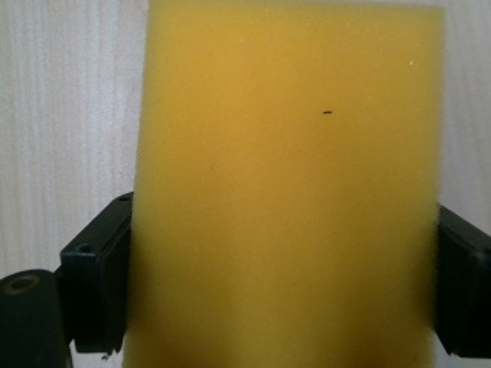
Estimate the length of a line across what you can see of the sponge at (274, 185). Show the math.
Actual size ~ 6.0 cm
Endpoints: (135, 181), (436, 191)
Apparent size = sqrt((436 - 135)**2 + (191 - 181)**2) = 301 px
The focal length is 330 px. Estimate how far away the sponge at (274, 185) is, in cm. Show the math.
Depth = focal length * actual size / apparent size = 330 * 6.0 / 301 = 6.6 cm
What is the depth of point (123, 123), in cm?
12.8
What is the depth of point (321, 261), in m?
0.062
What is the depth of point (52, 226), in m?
0.126
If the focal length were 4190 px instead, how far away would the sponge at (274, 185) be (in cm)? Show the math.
Depth = focal length * actual size / apparent size = 4190 * 6.0 / 301 = 83.5 cm
